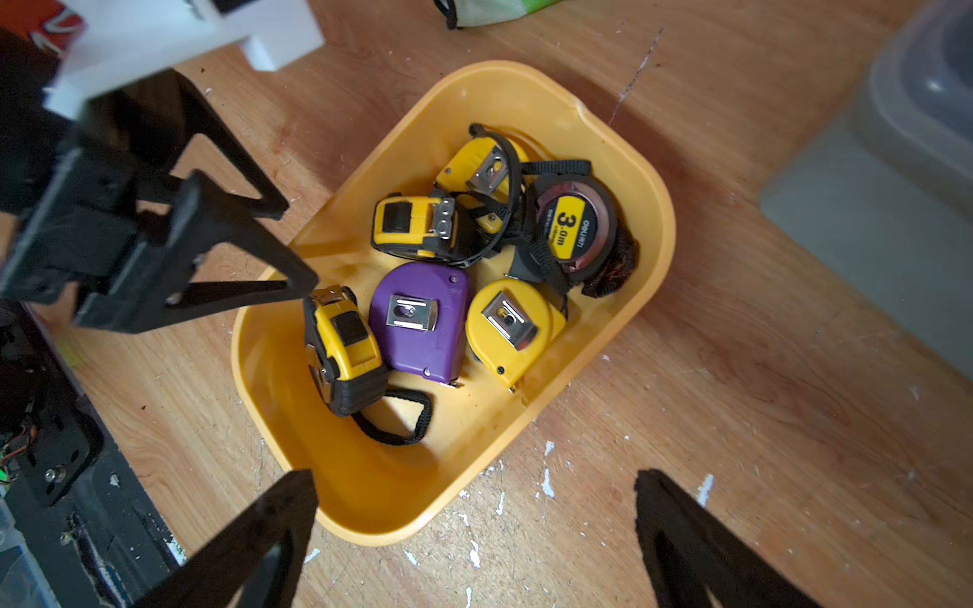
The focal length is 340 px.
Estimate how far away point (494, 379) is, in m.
0.23
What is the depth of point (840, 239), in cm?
17.2
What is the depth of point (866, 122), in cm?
12.0
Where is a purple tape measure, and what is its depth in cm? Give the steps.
Location: (421, 320)
Edges: (369, 313), (464, 327)
Size in the image = √((464 − 369)² + (327 − 313)²) = 96 px
True size ≈ 6.5 cm
Distance = focal length × true size / size in the image = 340 × 6.5 / 96 = 23.0 cm
